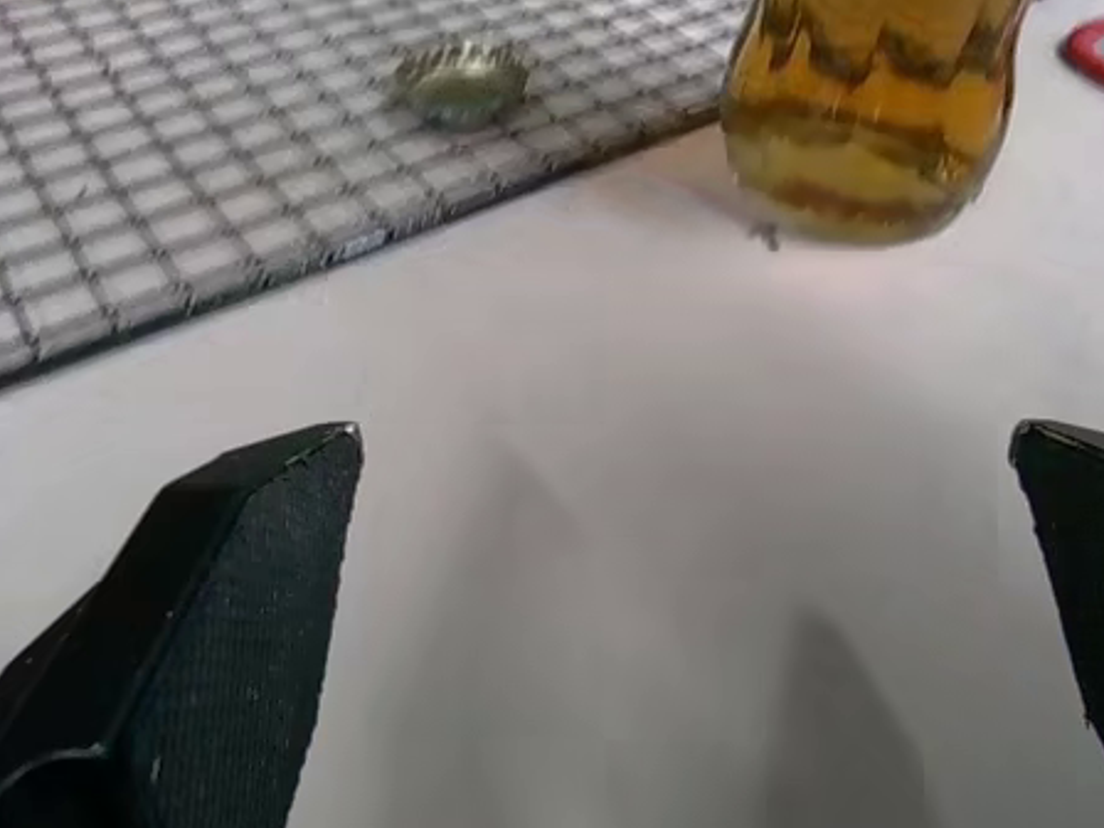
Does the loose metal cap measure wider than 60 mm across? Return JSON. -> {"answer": false}
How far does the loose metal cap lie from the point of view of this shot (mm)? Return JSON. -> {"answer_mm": 202}
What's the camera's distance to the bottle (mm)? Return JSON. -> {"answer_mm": 160}
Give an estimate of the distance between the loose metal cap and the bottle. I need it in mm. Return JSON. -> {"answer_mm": 92}
